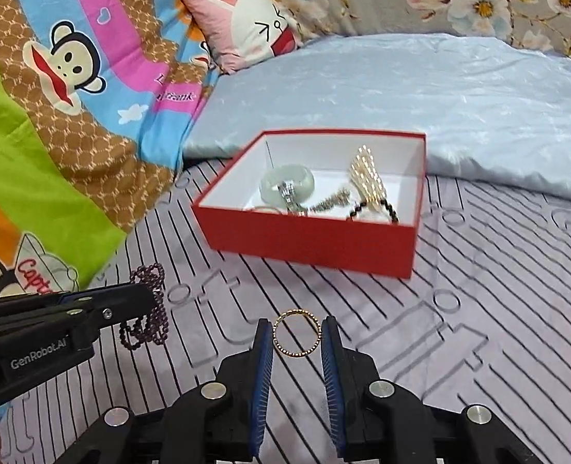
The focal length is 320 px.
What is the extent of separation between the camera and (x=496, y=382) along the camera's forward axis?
0.19 meters

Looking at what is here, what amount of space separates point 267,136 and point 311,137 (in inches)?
2.59

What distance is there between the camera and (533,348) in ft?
0.64

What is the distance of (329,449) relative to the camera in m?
0.19

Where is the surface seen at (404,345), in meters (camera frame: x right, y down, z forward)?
(0.095, 0.090, 0.233)

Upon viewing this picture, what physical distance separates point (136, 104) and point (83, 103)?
0.12 metres

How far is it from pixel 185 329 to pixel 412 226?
8.87 inches

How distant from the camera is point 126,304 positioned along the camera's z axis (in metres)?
0.15

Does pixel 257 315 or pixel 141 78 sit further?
pixel 141 78

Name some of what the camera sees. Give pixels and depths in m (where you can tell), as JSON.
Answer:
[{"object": "thin gold ring", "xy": [297, 333]}, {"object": "pale green bangle", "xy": [288, 176]}, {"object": "striped bed sheet", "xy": [476, 369], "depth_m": 0.200}, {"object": "red box", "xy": [311, 244], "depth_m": 0.297}]

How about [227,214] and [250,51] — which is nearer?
[227,214]

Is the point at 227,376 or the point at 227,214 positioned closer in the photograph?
the point at 227,376

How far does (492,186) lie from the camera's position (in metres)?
0.35

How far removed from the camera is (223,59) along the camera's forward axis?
0.88m

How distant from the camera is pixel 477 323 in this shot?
229mm

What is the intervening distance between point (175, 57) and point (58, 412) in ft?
2.63

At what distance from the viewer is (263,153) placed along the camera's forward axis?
45.5 cm

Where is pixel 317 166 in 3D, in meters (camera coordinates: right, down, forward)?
(0.044, -0.094, 0.451)
